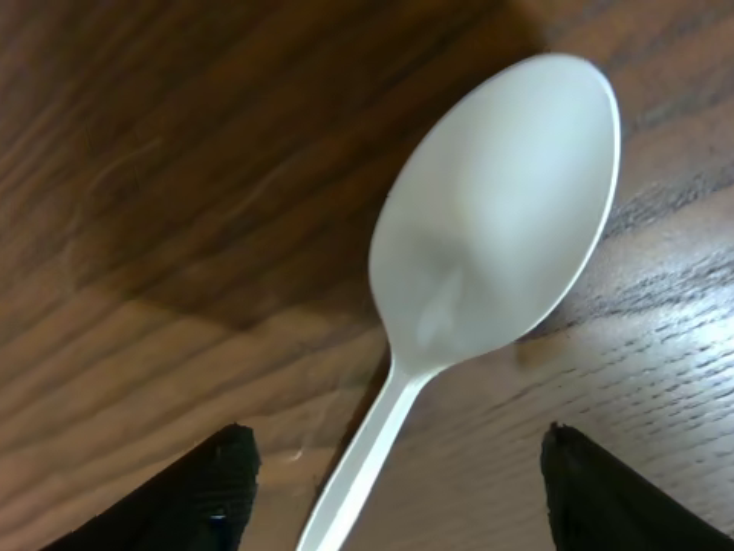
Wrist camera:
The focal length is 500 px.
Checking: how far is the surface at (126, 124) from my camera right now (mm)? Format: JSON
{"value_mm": 105}
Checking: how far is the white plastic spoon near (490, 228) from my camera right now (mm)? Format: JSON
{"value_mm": 90}
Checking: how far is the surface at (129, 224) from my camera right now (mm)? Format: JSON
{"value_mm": 114}
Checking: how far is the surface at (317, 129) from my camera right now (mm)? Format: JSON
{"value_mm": 98}
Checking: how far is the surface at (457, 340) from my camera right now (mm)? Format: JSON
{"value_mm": 101}
